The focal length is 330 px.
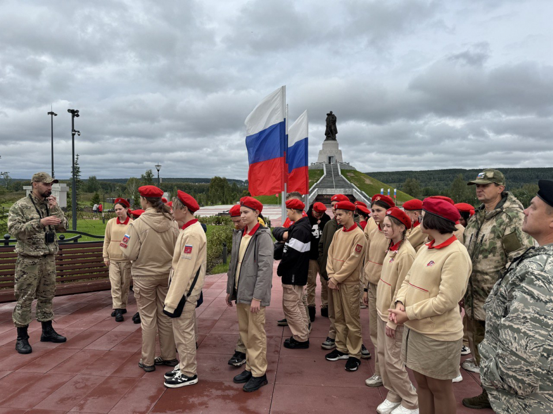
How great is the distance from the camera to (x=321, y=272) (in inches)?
197

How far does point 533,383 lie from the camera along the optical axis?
54.8 inches

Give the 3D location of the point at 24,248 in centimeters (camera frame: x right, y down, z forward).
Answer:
(-322, 53, 423)

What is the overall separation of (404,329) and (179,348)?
86.7 inches

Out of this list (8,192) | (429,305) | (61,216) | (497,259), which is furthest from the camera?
(8,192)

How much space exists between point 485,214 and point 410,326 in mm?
1575

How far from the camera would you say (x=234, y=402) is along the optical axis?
306 cm

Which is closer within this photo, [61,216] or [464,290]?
[464,290]

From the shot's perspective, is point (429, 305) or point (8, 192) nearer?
point (429, 305)

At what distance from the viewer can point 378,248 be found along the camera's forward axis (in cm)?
355

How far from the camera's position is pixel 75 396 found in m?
3.14

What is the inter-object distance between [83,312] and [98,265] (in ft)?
3.14

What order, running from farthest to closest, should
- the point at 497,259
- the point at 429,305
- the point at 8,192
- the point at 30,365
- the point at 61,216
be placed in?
the point at 8,192 → the point at 61,216 → the point at 30,365 → the point at 497,259 → the point at 429,305

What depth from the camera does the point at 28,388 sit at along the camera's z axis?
3264mm

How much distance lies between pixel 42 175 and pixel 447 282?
482cm

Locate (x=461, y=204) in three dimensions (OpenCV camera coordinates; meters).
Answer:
(2.98, -0.04, 5.35)

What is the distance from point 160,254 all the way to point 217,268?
535 centimetres

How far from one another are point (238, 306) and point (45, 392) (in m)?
1.99

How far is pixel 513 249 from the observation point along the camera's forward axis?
119 inches

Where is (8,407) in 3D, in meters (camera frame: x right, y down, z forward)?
(-2.39, 1.80, 2.96)

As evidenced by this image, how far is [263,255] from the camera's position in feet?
11.2

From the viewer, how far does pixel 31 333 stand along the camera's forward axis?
4621 millimetres

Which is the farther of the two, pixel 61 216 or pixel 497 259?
pixel 61 216
